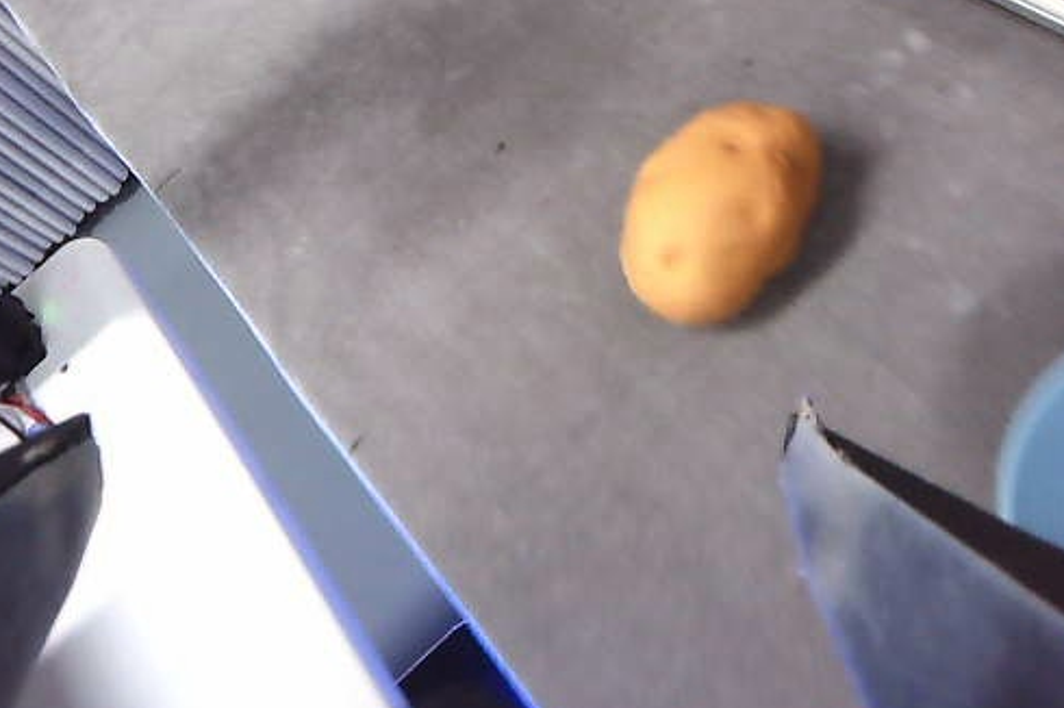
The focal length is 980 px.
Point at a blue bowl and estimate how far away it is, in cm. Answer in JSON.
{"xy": [1062, 448], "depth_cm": 30.0}
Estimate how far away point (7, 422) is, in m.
0.531
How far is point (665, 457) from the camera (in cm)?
38.3
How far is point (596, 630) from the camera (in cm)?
36.3
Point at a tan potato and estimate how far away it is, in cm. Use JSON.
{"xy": [724, 198], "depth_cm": 36.2}
